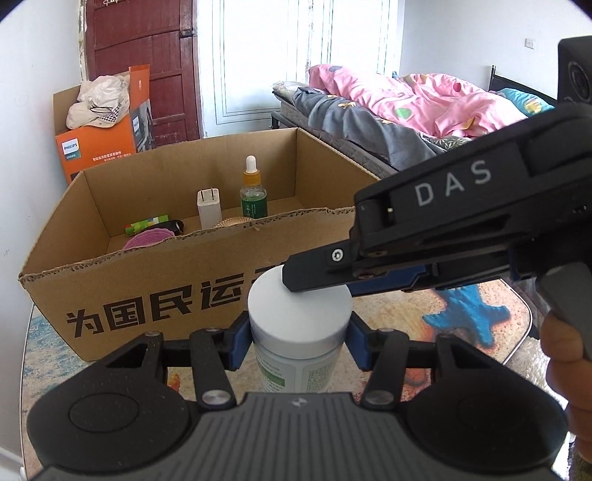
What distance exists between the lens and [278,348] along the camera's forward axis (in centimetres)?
11.4

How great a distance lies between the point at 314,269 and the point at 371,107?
0.850 metres

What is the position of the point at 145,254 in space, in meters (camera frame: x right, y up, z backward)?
(-0.096, -0.001, -0.157)

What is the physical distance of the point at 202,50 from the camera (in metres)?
1.469

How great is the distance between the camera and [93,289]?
0.154 meters

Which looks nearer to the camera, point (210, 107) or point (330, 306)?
point (330, 306)

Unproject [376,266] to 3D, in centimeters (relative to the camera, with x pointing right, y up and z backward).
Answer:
(2.6, -0.4, -8.7)

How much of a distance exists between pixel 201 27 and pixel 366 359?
2.148m

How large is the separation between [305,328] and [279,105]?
2.188 m

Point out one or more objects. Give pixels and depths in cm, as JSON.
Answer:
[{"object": "pink quilt", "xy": [406, 100], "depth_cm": 74.0}, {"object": "wide white lid", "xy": [300, 307], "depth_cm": 12.4}, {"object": "blue starfish", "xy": [466, 313], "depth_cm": 26.0}, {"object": "cardboard box", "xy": [147, 291], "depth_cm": 17.6}]

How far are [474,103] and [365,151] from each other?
0.362 meters

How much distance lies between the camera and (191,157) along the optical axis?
1.094 feet

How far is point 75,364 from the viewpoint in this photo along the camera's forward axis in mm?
190

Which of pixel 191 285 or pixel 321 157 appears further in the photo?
pixel 321 157

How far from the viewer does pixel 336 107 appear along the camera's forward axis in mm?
772

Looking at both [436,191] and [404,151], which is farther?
[404,151]

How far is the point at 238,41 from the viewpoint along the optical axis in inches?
59.96

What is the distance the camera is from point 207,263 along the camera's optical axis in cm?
18.2
